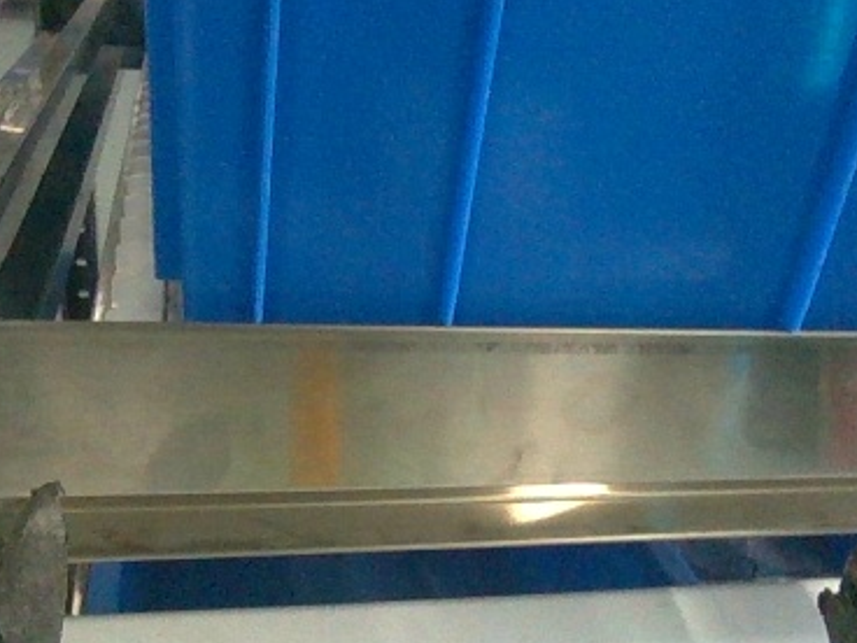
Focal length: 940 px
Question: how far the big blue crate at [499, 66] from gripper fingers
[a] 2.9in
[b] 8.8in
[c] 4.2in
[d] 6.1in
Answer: [b] 8.8in

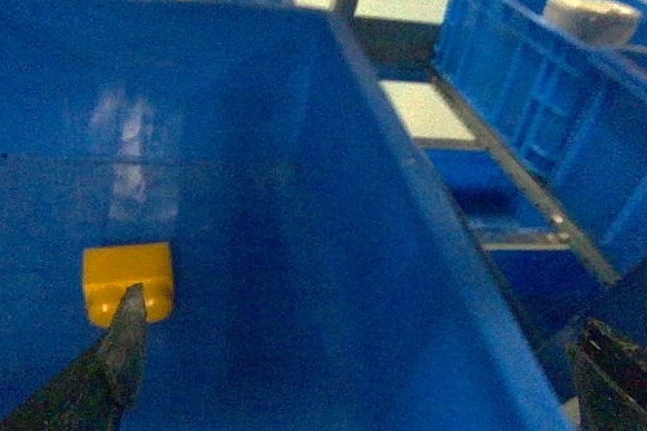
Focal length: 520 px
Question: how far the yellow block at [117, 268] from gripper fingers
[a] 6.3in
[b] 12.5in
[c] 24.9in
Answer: [b] 12.5in

